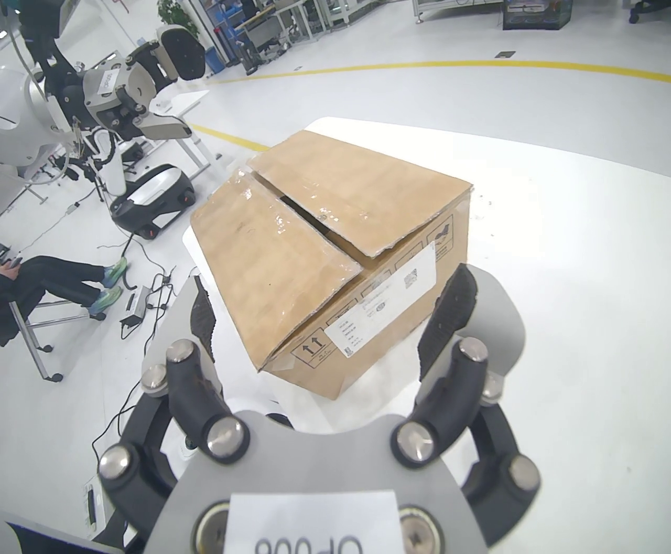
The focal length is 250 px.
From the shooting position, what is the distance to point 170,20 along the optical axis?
3.715 m

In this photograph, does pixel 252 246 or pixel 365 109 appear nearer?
pixel 252 246

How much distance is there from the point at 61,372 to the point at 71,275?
2.081 feet

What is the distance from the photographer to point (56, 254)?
254.1 centimetres

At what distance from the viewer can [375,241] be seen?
0.685ft

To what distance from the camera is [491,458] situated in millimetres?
64

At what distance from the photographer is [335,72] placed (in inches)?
105.64

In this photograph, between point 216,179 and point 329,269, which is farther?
point 216,179

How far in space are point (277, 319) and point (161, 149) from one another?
406.9 centimetres

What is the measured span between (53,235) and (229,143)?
2.546 m

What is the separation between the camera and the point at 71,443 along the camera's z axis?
117.1 cm

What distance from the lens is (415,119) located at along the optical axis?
1.651 m

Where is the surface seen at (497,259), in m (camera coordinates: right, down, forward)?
(0.230, -0.009, 0.329)

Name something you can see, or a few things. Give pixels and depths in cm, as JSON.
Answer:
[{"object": "box", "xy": [336, 209], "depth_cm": 25.2}]

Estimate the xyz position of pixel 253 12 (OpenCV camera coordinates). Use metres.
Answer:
(-1.035, -3.642, 3.369)

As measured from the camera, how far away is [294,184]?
0.307 m

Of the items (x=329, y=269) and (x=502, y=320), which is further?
(x=329, y=269)

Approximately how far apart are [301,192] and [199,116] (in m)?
4.438
